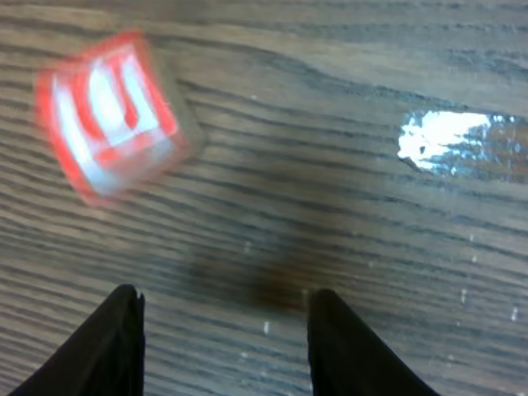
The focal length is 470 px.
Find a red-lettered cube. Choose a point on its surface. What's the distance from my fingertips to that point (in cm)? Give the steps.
Where the fingertips would meet: pixel (237, 313), depth: about 9.5 cm
Red-lettered cube: pixel (115, 118), depth: about 14.8 cm
Ahead = object depth - fingertip depth = 14.8 - 9.5 = 5.3 cm
Right of the fingertips: about -3.8 cm
Down from the fingertips: about -4.2 cm
Straight-line distance = sqrt(ahead^2 + right^2 + down^2) = sqrt(5.3^2 + (-3.8)^2 + (-4.2)^2) = 7.8 cm
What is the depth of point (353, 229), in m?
0.131
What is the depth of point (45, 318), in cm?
14.4
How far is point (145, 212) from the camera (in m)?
0.143
